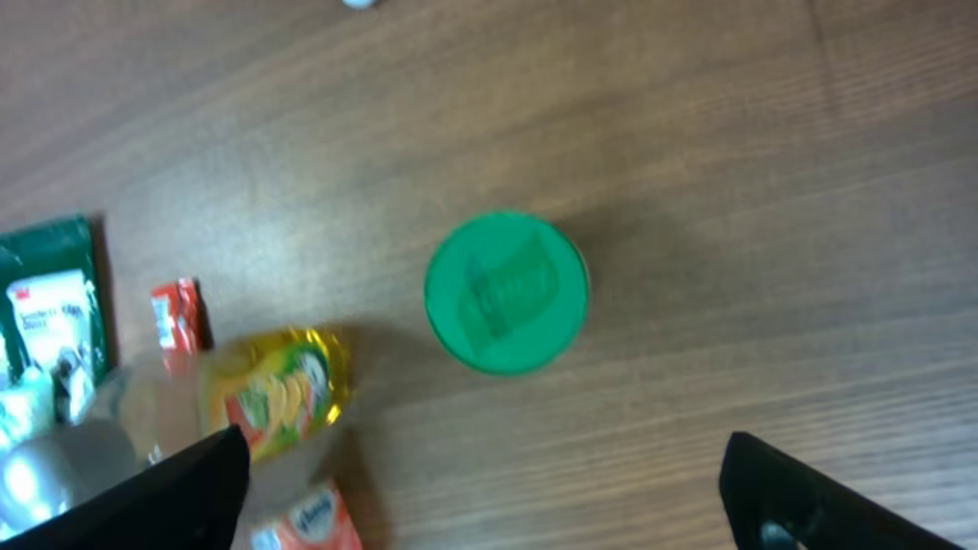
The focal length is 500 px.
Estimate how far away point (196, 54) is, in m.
0.322
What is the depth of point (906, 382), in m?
0.238
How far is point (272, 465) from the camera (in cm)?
31.7
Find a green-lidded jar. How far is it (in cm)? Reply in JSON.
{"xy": [508, 291], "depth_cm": 19.5}
